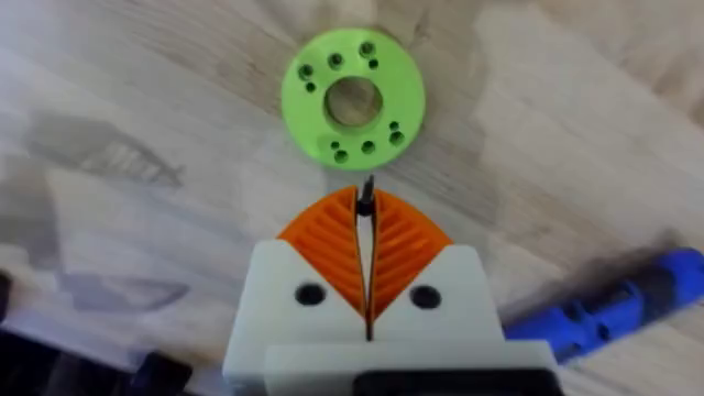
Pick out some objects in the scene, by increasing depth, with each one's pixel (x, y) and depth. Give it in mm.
green ring: [331, 56], 246 mm
blue plastic part: [576, 328], 324 mm

